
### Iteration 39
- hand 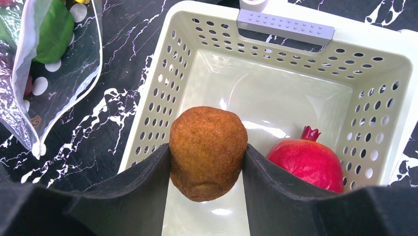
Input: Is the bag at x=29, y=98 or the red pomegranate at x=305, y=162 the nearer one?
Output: red pomegranate

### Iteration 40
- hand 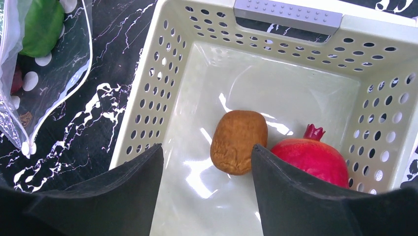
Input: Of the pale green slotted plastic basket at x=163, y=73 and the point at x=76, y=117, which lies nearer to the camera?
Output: pale green slotted plastic basket at x=163, y=73

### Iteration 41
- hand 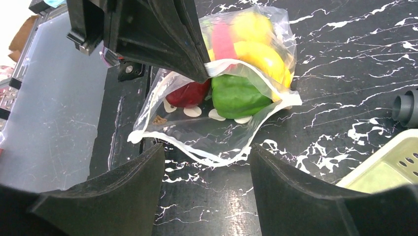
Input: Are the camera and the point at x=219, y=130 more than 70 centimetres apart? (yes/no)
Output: no
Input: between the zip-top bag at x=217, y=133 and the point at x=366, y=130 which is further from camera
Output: zip-top bag at x=217, y=133
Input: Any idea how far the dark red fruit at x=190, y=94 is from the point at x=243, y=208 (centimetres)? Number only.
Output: 18.5
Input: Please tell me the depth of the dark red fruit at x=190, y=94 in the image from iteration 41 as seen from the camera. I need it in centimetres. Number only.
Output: 33.2
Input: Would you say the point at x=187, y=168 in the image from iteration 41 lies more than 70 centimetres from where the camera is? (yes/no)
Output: no
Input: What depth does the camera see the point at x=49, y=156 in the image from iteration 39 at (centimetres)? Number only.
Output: 30.8
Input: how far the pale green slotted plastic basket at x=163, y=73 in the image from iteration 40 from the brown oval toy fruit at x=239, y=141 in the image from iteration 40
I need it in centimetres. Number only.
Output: 10.0
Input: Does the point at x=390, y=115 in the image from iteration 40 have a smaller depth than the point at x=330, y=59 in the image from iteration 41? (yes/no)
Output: yes
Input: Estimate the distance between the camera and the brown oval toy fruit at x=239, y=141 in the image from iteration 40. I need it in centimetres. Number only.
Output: 20.0
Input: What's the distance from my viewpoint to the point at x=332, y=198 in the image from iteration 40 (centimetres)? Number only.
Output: 5.2
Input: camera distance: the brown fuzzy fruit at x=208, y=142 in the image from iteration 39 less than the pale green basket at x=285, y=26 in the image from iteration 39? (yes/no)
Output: yes
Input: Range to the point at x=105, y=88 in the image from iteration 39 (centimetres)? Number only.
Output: 29.7
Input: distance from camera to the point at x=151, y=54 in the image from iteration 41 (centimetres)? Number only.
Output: 17.7
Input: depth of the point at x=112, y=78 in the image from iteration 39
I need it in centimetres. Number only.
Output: 29.7
